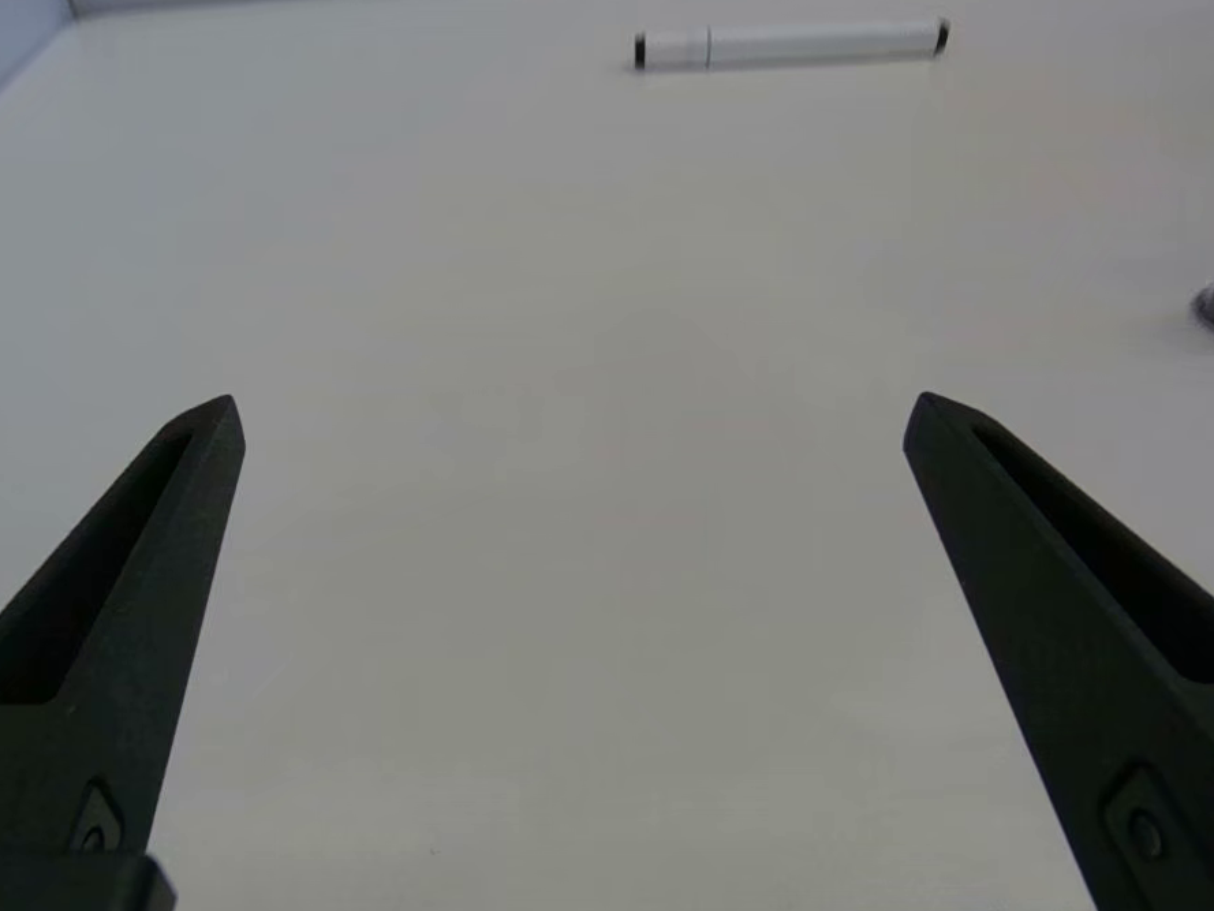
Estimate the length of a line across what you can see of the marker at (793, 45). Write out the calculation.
Actual span ≈ 15.4 cm
Endpoints: (632, 52), (946, 40)
Span in pixels = √((946 - 632)² + (52 - 40)²) = 314 px
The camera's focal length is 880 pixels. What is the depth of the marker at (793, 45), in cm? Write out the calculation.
Depth = focal length × actual span / span in pixels = 880 × 15.4 / 314 = 43.2 cm
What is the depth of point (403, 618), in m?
0.212
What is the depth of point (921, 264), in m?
0.304
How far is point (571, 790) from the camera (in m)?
0.178
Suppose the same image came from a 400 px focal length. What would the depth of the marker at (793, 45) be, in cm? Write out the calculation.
Depth = focal length × actual span / span in pixels = 400 × 15.4 / 314 = 19.6 cm
